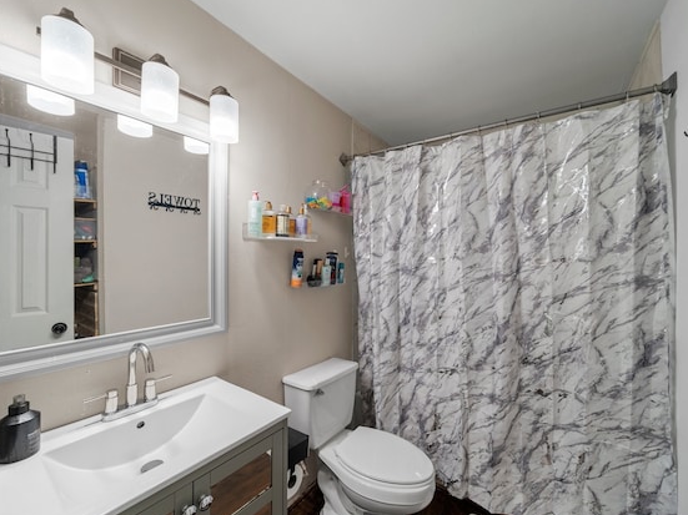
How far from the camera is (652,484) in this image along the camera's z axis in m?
1.16

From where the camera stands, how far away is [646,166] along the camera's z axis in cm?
119

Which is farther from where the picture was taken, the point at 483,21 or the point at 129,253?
the point at 483,21

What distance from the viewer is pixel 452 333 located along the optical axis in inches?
62.4

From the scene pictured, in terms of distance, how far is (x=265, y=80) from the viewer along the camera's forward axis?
150cm

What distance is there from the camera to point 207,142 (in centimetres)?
126

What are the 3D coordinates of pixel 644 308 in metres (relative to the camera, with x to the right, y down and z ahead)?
(1.26, 0.21, 1.17)

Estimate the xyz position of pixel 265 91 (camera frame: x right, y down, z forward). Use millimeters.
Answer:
(-394, -840, 1499)

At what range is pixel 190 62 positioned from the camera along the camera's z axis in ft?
3.96

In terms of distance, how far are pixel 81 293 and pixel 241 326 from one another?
0.60 m

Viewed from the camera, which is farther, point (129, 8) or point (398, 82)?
point (398, 82)

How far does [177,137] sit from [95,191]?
37cm

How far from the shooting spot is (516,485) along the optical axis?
1.43 metres

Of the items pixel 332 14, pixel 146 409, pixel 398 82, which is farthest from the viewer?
pixel 398 82

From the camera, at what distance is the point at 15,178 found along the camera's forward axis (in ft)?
2.72

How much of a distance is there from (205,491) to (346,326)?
134cm

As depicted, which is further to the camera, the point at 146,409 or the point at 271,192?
the point at 271,192

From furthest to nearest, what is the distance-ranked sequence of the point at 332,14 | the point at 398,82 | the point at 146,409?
the point at 398,82
the point at 332,14
the point at 146,409

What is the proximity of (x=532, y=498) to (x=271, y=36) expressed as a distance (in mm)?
2552

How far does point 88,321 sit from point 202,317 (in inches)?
14.8

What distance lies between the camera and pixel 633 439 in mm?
1198

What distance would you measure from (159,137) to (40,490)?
1.08m

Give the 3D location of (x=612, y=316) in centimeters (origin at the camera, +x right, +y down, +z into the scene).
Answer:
(117, 26, 123)
